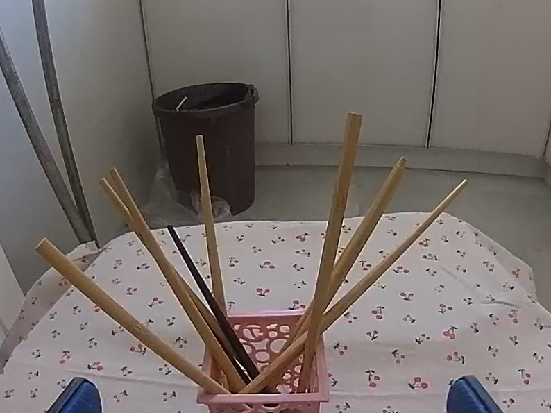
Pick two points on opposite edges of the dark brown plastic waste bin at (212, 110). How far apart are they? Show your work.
Real size ≈ 22.6 cm
Edges: (161, 145), (254, 149)
Size in the image = sqrt((254 - 161)^2 + (149 - 145)^2) = 93 px
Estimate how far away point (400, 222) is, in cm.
54.6
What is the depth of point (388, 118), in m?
1.141
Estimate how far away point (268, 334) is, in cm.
30.4
